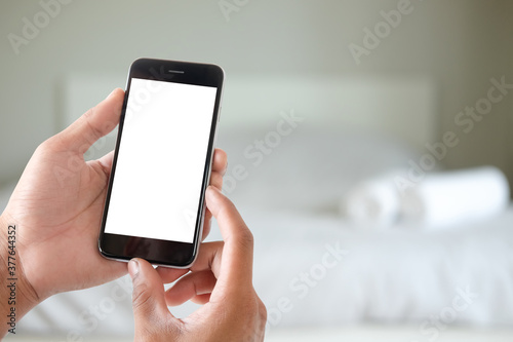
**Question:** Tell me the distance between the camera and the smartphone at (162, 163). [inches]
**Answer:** Approximately 21.2 inches.

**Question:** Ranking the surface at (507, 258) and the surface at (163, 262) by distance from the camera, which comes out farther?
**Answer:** The surface at (507, 258).

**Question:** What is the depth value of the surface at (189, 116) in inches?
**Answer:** Approximately 21.4 inches.

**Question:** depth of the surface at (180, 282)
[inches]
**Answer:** Approximately 20.9 inches.

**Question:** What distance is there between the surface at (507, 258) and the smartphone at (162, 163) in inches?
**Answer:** Approximately 14.6 inches.

